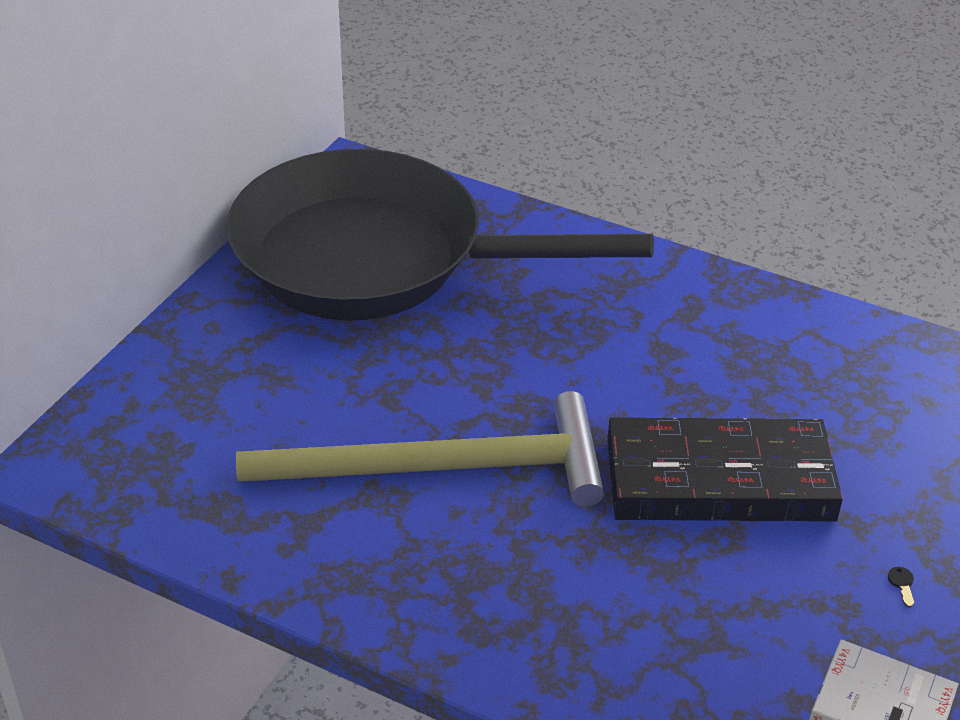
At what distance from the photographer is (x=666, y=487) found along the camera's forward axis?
4.079ft

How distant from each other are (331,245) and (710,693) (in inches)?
24.00

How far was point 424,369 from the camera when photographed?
138.6 centimetres

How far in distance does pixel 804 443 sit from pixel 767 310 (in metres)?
0.207

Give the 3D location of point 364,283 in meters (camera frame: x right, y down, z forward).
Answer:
(-0.110, -0.073, 1.469)

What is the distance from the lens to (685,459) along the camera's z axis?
4.158ft

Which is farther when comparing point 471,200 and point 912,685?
point 471,200

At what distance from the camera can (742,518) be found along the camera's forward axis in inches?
49.31

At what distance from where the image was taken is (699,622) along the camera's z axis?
1177mm

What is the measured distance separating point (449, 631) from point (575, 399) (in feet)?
0.831

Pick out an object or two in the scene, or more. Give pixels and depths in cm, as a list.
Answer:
- key (902, 583): 120.5 cm
- pan (377, 233): 152.8 cm

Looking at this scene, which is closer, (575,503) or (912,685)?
(912,685)

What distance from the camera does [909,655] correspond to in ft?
3.795

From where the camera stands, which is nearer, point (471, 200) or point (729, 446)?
point (729, 446)

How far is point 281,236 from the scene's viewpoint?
1.522 m

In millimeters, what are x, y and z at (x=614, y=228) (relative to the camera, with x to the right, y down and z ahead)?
(134, -131, 1548)

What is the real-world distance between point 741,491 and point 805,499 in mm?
51

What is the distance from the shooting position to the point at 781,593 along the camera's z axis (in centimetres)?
119.9
